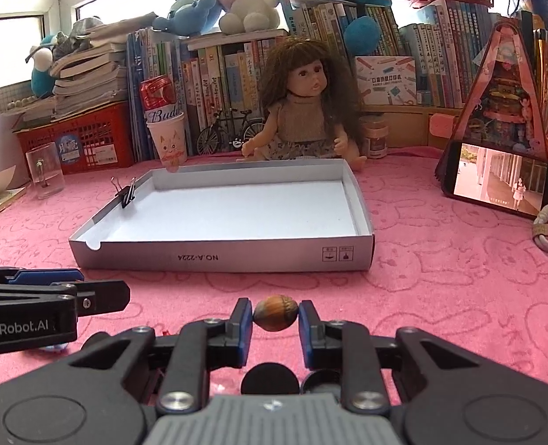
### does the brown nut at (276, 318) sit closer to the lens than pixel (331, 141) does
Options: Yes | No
Yes

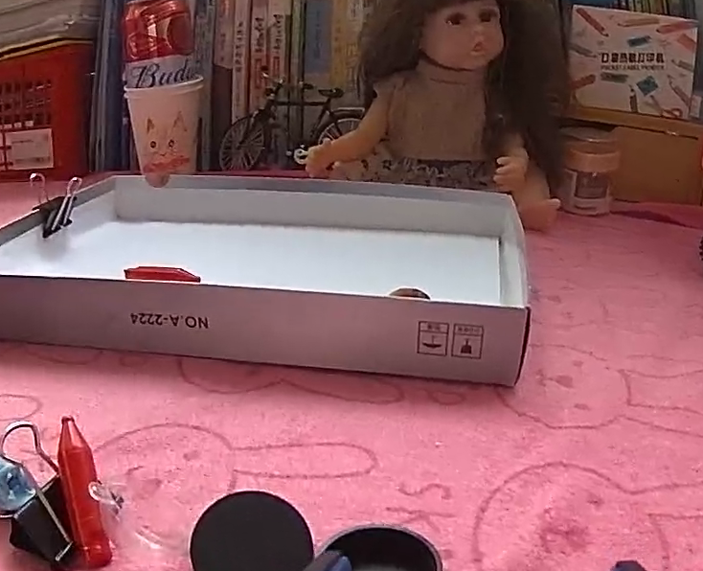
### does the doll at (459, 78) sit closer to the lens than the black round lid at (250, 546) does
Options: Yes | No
No

